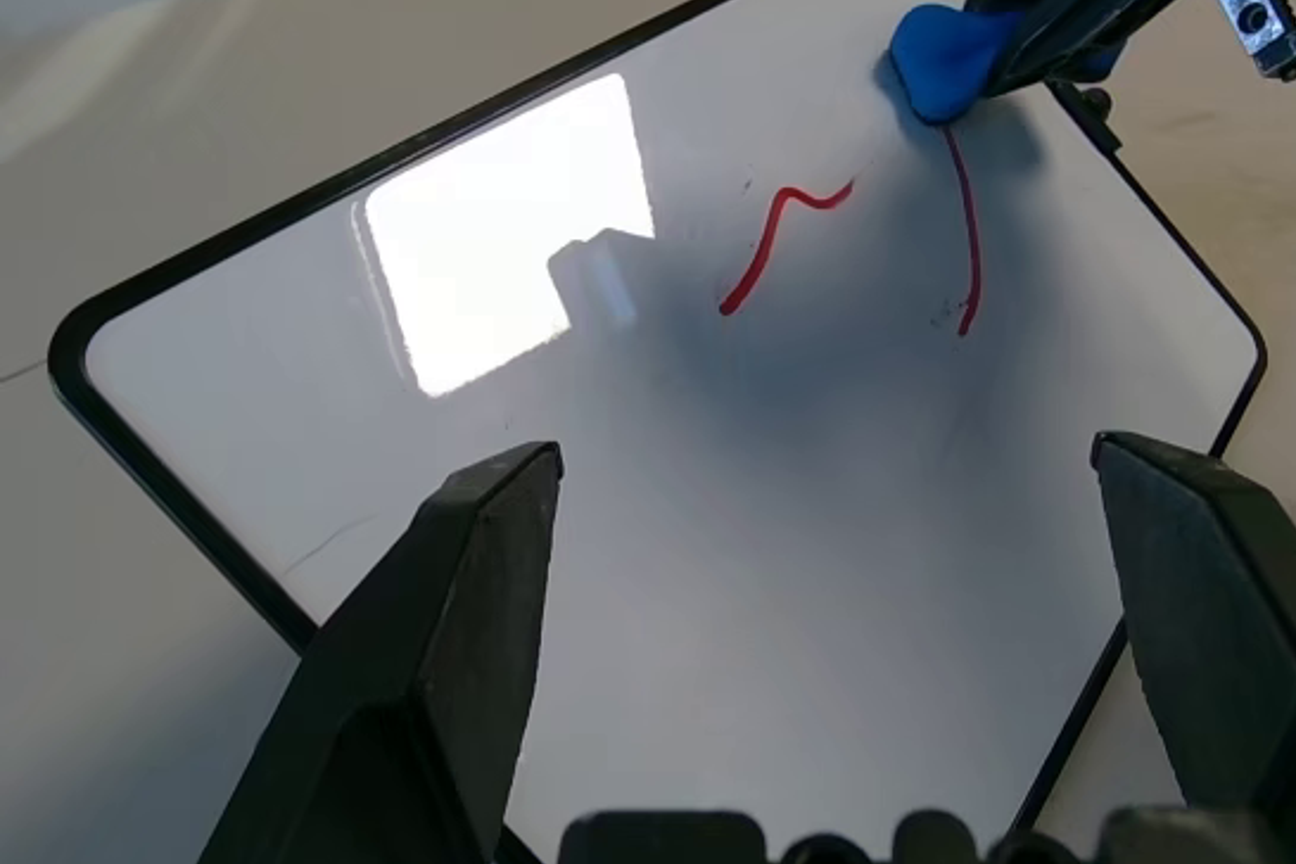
<question>Does the eraser @ <945, 58> surpass 0.06m in width?</question>
<answer>no</answer>
<question>The eraser @ <945, 58> is how far from the camera? In m, please. A rough figure will do. Just the number.</question>
<answer>0.29</answer>
